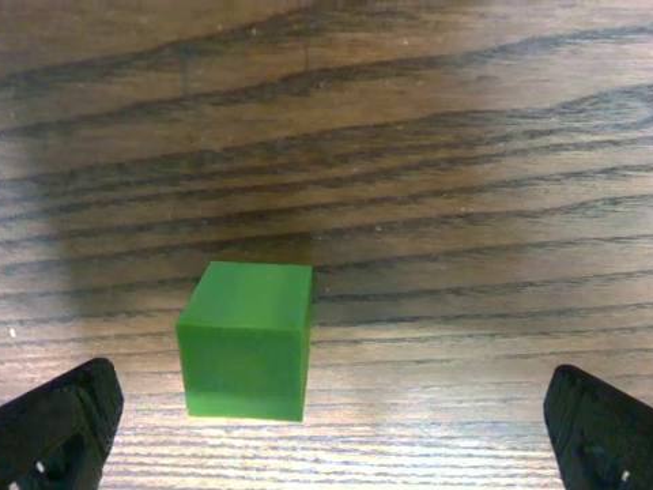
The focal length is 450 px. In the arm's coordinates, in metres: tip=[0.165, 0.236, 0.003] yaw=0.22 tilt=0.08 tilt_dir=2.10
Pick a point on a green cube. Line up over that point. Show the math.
Green cube: pixel (245, 339)
Spot straight below the gripper: (334, 330)
Offset right in the image ≈ -0.018 m
Offset up in the image ≈ 0.015 m (as if seen from straight overhead; perspective puts the point's pixel below the landing spot)
Image right, in the arm's axes = (cos(yaw), sin(yaw)) = (cos(0.22), sin(0.22)) = (0.976, 0.218)
Image up, in the arm's axes = (-sin(yaw), cos(yaw)) = (-0.218, 0.976)
Move = offset right × image right + offset up × image up = -0.018 × (0.976, 0.218) + 0.015 × (-0.218, 0.976) = (-0.021, 0.011) m
New position = tip + move = (0.165, 0.236) + (-0.021, 0.011) = (0.144, 0.247) m
Distance to move = √((-0.021)² + 0.011²) = 0.024 m
Already lined up (within 0.02 m)? 0.024 ≥ 0.02, so no
